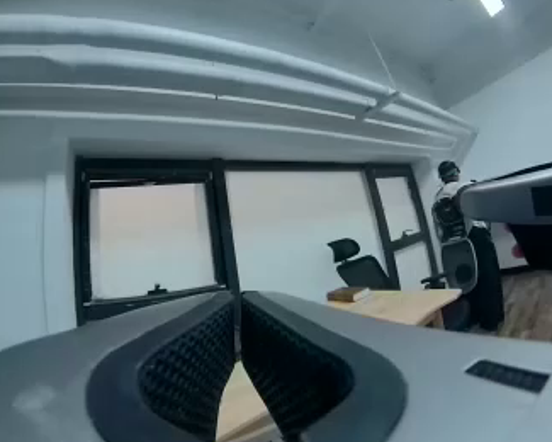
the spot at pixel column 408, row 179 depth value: 3.105 m
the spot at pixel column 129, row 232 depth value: 1.390 m
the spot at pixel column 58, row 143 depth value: 0.945 m
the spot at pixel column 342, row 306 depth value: 1.423 m
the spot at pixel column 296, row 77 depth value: 1.249 m
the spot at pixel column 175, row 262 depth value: 1.529 m
